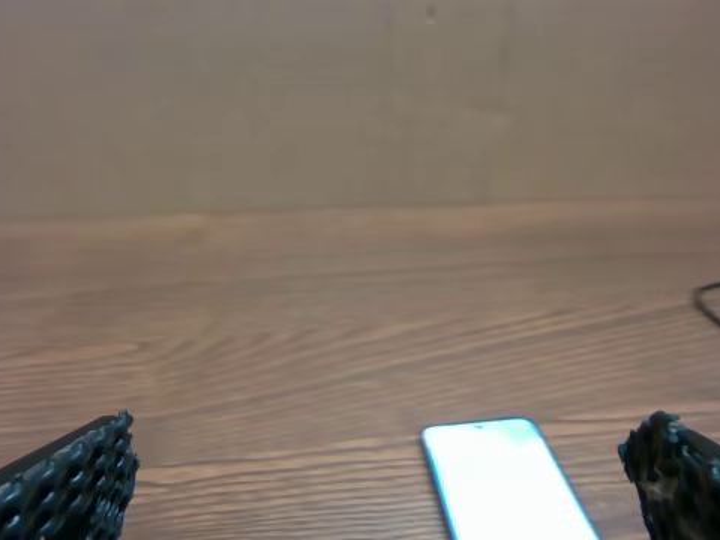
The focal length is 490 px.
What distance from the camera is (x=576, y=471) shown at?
0.956 feet

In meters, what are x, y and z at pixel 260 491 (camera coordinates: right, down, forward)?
(-0.056, 0.125, 0.274)

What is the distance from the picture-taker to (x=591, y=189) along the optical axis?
0.69 metres

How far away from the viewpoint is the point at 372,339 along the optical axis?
0.40 metres

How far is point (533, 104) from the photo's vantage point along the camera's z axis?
2.005 ft

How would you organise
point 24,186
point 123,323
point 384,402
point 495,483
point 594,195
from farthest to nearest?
point 594,195
point 24,186
point 123,323
point 384,402
point 495,483

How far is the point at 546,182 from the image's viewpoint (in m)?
0.67

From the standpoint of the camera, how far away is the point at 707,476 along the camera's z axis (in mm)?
71

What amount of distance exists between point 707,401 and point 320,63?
1.593 feet

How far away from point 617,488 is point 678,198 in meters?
0.57

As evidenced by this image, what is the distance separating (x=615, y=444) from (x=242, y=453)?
0.778 ft

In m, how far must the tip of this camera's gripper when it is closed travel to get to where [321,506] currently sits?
0.20

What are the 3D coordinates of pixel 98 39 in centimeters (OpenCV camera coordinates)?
(-26.9, -23.7, 50.1)

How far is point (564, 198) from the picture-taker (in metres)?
0.68

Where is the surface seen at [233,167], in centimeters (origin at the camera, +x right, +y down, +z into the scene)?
(-15.2, -12.3, 58.6)

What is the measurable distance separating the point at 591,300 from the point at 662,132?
1.178 ft

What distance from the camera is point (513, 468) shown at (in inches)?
11.21

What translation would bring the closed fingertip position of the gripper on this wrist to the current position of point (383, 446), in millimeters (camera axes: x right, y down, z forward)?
(14, 77, 210)

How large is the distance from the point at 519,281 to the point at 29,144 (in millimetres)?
545

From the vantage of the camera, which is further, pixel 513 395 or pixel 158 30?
pixel 158 30

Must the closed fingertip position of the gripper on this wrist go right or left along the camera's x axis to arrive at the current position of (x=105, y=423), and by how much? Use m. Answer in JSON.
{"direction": "left", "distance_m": 0.046}

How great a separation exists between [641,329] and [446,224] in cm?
24.9

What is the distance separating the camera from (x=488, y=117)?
61.0 centimetres

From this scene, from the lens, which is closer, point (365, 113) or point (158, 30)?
point (158, 30)

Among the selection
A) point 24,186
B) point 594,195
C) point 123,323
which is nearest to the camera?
point 123,323

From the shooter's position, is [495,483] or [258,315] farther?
[258,315]

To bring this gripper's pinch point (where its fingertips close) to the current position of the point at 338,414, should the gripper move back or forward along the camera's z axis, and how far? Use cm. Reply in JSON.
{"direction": "forward", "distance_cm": 23.1}
